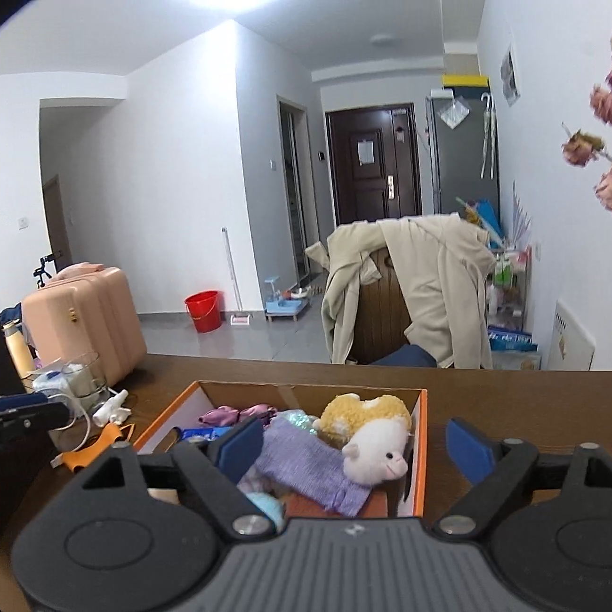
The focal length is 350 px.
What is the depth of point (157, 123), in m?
2.327
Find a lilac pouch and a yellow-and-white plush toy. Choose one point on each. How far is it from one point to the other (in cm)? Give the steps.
Lilac pouch: at (296, 460), depth ≈ 32.9 cm
Yellow-and-white plush toy: at (345, 413), depth ≈ 38.7 cm
Offset in the image plane ≈ 6.0 cm
Depth offset = 38.7 − 32.9 = 5.8 cm
Straight-line distance = √(offset in the image plane² + depth offset²) = √(6.0² + 5.8²) = 8.3 cm
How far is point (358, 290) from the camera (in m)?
1.073
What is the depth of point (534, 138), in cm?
134.6
